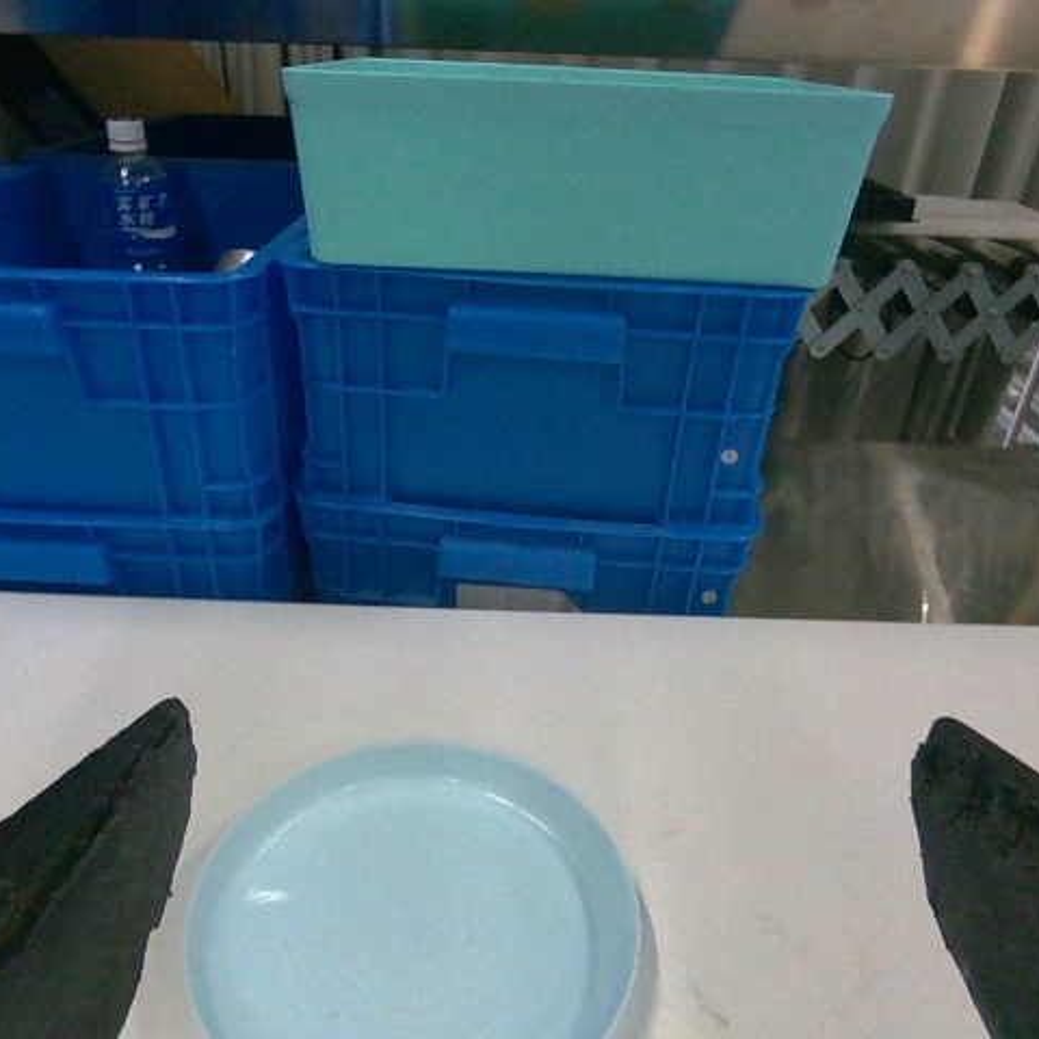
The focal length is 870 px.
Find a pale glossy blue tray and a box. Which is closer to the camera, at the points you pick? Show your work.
Pale glossy blue tray: at (410, 892), depth ≈ 37.9 cm
Box: at (440, 163), depth ≈ 46.2 cm
Comparison: 37.9 < 46.2
Closer: pale glossy blue tray
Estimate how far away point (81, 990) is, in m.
0.079
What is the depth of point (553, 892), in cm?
38.1
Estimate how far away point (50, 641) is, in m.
0.521
